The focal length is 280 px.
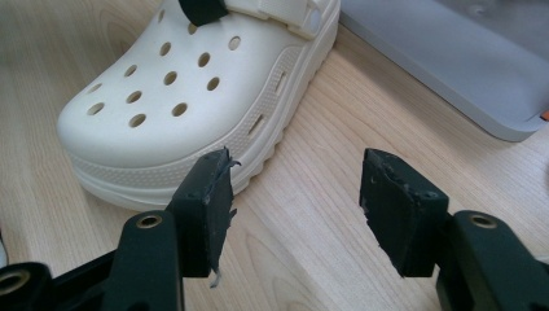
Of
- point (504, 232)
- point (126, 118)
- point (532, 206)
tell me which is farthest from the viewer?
point (532, 206)

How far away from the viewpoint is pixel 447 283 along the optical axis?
6.8 centimetres

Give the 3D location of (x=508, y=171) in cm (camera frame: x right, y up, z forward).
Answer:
(17.1, -1.2, 20.3)

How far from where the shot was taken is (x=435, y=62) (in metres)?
0.253

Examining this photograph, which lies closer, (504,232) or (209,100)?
(504,232)

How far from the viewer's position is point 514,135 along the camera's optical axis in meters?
0.211

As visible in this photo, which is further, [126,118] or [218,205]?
[126,118]

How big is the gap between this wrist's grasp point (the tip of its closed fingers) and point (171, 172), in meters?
0.078

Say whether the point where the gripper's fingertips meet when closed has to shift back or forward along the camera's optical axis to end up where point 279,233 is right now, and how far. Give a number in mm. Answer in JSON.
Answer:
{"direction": "forward", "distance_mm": 65}

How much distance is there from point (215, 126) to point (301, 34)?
0.087 meters

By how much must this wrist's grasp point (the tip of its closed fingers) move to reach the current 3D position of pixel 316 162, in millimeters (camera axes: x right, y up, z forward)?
(22, 1, 94)

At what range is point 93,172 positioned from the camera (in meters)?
0.162

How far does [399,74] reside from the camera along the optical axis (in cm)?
25.8

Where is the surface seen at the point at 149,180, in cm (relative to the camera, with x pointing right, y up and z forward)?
(-7.0, -1.4, 15.8)

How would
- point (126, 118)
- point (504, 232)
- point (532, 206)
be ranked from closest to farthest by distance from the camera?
point (504, 232), point (126, 118), point (532, 206)

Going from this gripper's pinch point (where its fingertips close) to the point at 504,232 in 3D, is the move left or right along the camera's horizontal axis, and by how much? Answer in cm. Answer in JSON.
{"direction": "right", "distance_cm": 4.3}

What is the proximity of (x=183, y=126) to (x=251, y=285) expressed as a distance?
3.85 inches

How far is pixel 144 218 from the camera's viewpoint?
0.070 m

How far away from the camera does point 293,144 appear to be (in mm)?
214

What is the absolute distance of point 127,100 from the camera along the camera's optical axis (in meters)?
0.164

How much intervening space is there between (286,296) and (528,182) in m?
0.188

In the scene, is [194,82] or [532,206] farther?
[532,206]

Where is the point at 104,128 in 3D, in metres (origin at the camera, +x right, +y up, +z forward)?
(-0.092, 0.014, 0.152)

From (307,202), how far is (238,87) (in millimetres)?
87

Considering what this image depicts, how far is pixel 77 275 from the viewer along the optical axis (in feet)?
0.209

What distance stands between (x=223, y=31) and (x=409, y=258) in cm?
15.0

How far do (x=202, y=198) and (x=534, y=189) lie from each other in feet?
0.773
